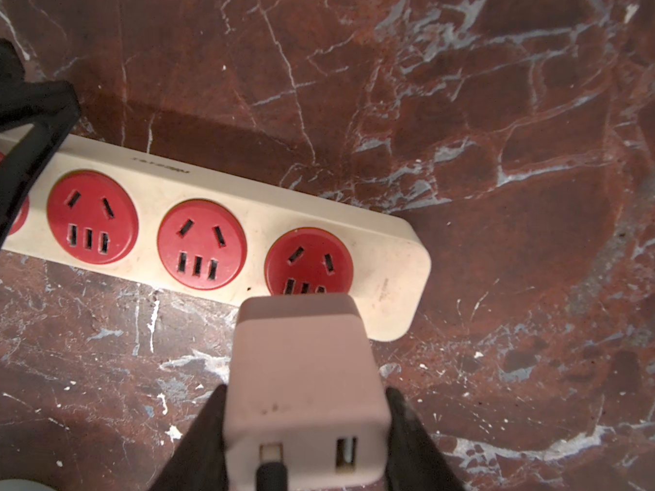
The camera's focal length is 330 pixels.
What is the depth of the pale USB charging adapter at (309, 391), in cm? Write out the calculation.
True size ≈ 3.9 cm
Edge pixels: (226, 398), (381, 385)
Apparent size = √((381 - 226)² + (398 - 385)²) = 156 px
Distance = focal length × true size / apparent size = 330 × 3.9 / 156 = 8.2 cm
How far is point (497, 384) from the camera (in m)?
0.182
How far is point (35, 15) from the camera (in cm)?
14.0
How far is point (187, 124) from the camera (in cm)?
15.0
